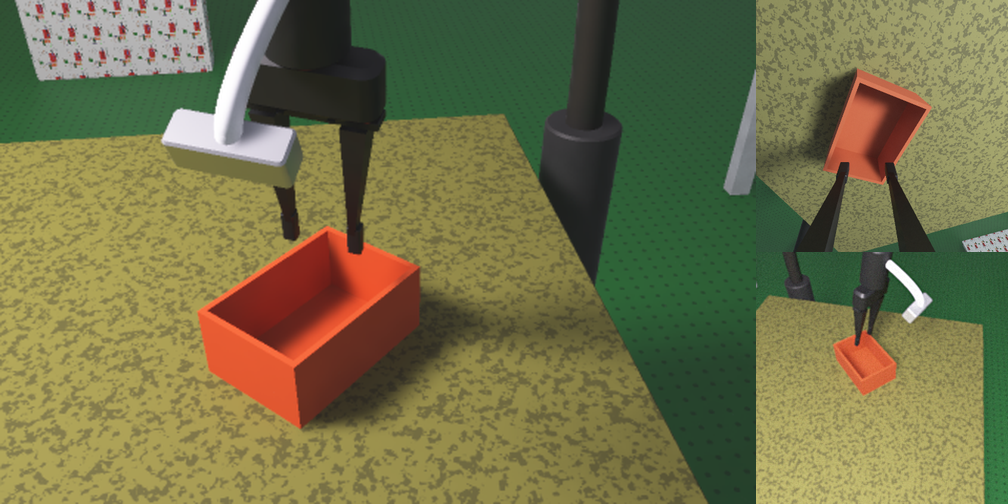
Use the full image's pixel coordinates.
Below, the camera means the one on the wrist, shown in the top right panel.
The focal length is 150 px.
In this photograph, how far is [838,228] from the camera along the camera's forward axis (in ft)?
1.312

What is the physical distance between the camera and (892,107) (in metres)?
0.253

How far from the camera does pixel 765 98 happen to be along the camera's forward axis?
0.715ft

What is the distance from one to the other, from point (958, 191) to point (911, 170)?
0.144m

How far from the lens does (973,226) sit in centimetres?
184.1

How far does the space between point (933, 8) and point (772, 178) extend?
39.3 centimetres

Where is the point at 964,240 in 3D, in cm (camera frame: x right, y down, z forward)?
(100.5, 141.0, 198.3)

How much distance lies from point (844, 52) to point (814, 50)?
0.039 meters

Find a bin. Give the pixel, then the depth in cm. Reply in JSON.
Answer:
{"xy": [874, 127], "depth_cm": 26.6}

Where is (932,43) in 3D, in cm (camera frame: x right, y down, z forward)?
(7.0, -11.4, 21.9)

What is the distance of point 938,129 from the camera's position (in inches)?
11.45

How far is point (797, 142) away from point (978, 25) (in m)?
0.327

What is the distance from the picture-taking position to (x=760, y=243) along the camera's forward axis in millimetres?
1514

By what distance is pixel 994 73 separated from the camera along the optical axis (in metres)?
0.254

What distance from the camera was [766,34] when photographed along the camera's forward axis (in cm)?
18.2

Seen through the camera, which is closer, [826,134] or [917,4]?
[917,4]
